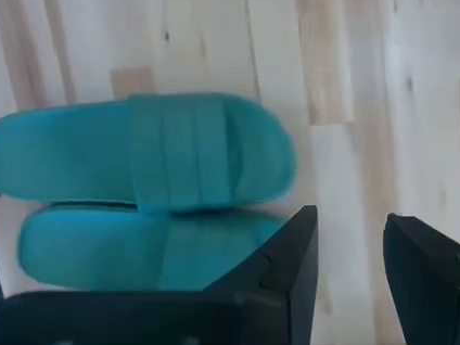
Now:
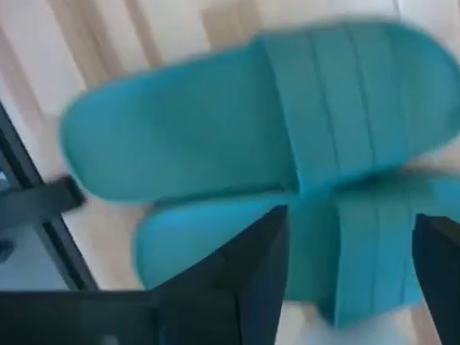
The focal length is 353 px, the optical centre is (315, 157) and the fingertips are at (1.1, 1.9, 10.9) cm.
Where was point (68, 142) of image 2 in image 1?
out of view
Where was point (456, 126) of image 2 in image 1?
[280, 183]
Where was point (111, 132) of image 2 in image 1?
[20, 146]
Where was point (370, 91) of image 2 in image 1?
[202, 146]
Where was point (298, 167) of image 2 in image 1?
[136, 193]
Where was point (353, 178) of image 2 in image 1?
[182, 208]
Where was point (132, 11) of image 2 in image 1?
[61, 62]
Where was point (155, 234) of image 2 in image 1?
[38, 226]
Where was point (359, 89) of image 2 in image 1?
[193, 143]
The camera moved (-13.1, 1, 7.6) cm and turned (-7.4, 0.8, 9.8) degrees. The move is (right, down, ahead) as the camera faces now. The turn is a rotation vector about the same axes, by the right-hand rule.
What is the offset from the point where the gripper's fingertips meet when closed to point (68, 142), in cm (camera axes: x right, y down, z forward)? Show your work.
In image 1: out of view, so can't triangulate
Depth ≈ 21.3 cm
Right of the camera ≈ -15.1 cm
Down from the camera ≈ -0.9 cm
Offset = (right, down, depth) − fingertips = (-15.1, -0.9, 21.3) − (1.1, 1.9, 10.9) = (-16.2, -2.8, 10.4) cm
Between the fingers? no
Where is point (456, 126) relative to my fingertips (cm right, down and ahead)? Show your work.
In image 1: (280, 183)
Lens distortion: small
With the camera's turn undone = (280, 183) rotated by (7.4, -0.8, -9.8) degrees = (276, 144)
Disparity in x = 276 − 456 = -180 px
Pixels from centre = 276 − 315 = -39 px
Depth = (focal length × move right − pixels from centre × move ahead) ÷ disparity = (353 × (-13.1) − (-39) × 7.6) ÷ (-180) = (-4624.3 − (-296.4)) ÷ (-180) = -4327.9 ÷ (-180) = 24.0 cm
Right of the camera = (x − centre x) × depth ÷ focal length = (456 − 315) × 24.0 ÷ 353 = 9.6 cm
Down from the camera = (y − centre y) × depth ÷ focal length = (126 − 157) × 24.0 ÷ 353 = -2.1 cm
Offset = (right, down, depth) − fingertips = (9.6, -2.1, 24.0) − (1.1, 1.9, 10.9) = (8.5, -4.0, 13.1) cm
Between the fingers? no
